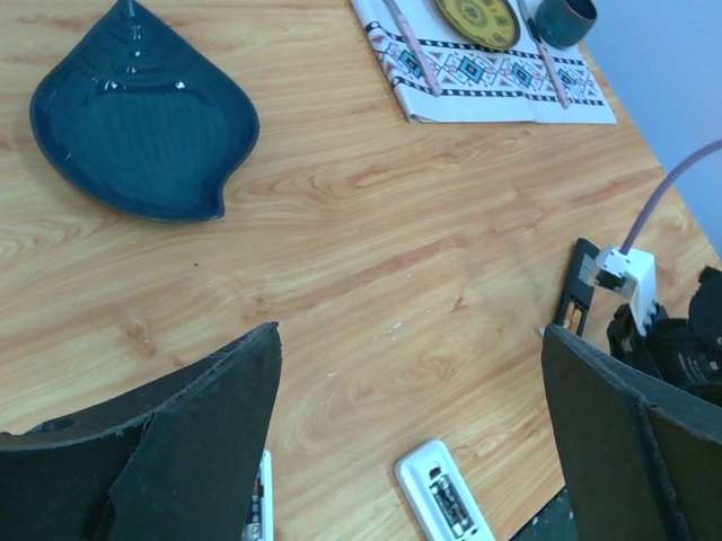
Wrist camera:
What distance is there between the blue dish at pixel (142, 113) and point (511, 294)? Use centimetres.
about 38.8 cm

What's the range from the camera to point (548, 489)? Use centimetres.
about 44.2 cm

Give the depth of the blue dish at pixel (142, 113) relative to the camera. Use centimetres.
about 42.4 cm

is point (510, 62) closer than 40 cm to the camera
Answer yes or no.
no

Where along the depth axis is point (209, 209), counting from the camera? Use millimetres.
about 396 mm

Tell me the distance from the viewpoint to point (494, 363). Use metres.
about 0.474 m

